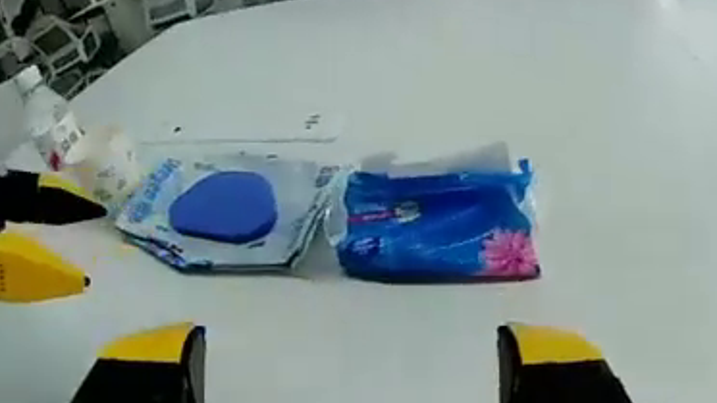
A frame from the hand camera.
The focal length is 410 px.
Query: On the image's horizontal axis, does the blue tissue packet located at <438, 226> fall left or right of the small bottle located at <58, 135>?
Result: right
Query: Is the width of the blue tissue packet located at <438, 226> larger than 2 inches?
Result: yes
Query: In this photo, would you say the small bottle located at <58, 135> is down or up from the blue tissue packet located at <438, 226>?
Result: up
